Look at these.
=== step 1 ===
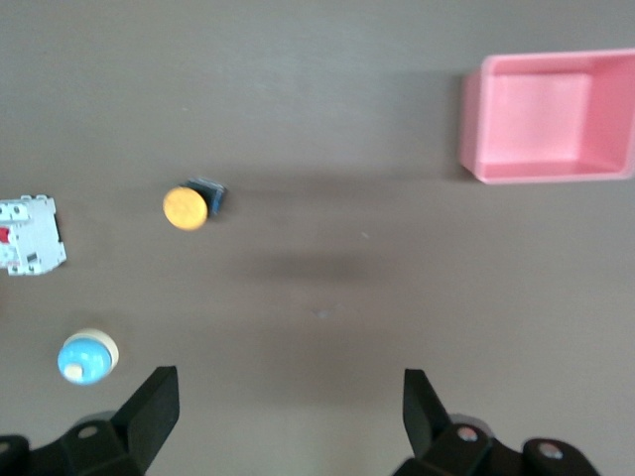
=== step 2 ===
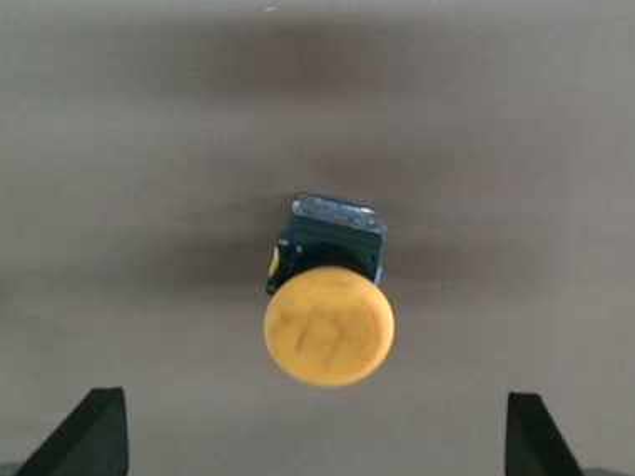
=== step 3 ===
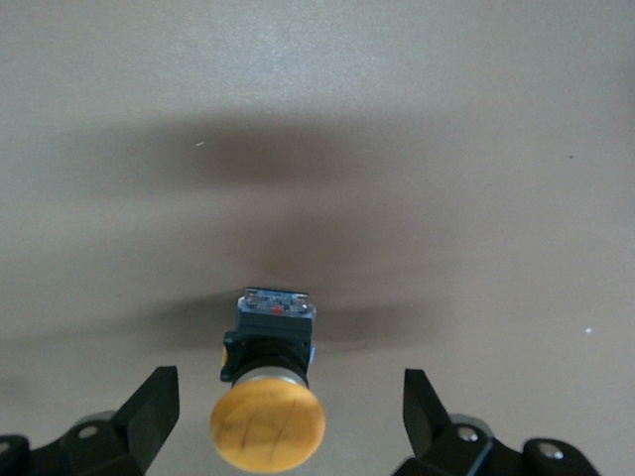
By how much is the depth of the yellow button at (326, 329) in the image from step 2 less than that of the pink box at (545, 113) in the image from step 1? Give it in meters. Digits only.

0.216

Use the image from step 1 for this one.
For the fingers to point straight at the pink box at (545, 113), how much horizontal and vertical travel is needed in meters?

right: 0.253 / up: 0.165

